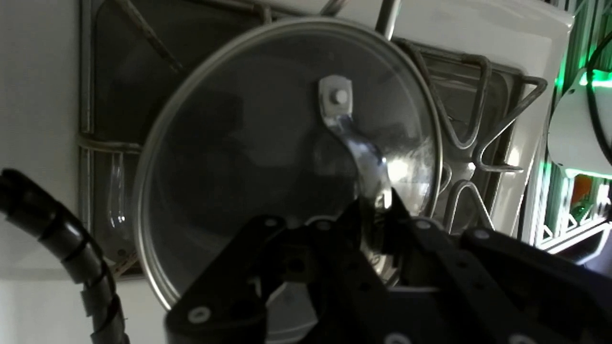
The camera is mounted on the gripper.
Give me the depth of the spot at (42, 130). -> It's about 23.1cm away.
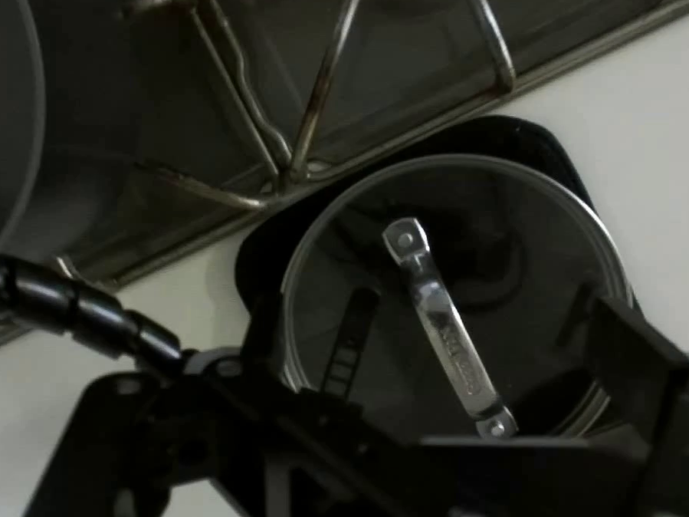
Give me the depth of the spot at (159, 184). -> It's about 29.5cm away.
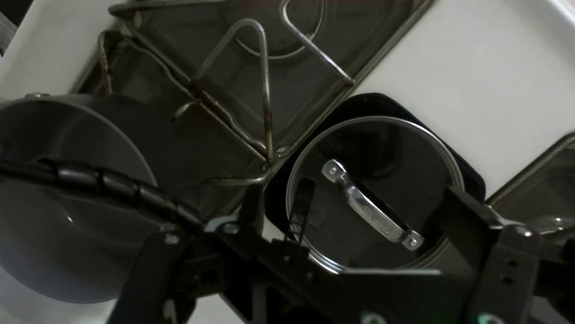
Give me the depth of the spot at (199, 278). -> It's about 11.2cm away.
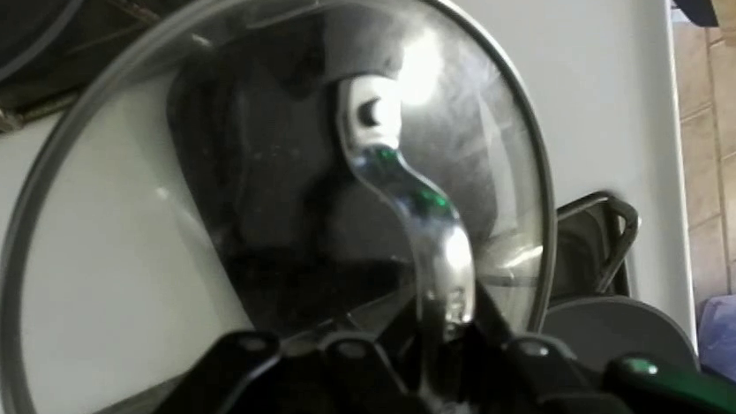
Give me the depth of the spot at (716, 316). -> It's about 178.9cm away.
